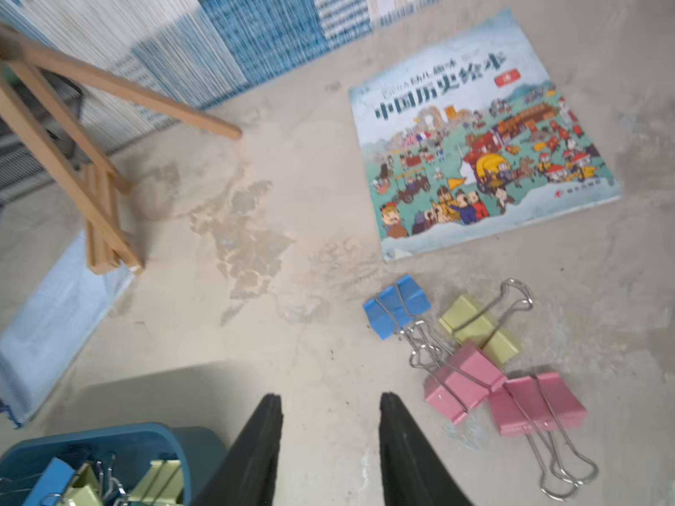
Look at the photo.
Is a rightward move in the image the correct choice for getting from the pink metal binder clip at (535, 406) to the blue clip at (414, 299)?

no

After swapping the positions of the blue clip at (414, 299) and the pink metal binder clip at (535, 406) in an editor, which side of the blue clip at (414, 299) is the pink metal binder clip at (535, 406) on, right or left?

left

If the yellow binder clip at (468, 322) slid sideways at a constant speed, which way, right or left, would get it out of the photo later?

left

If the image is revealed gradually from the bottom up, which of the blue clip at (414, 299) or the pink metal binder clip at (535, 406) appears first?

the pink metal binder clip

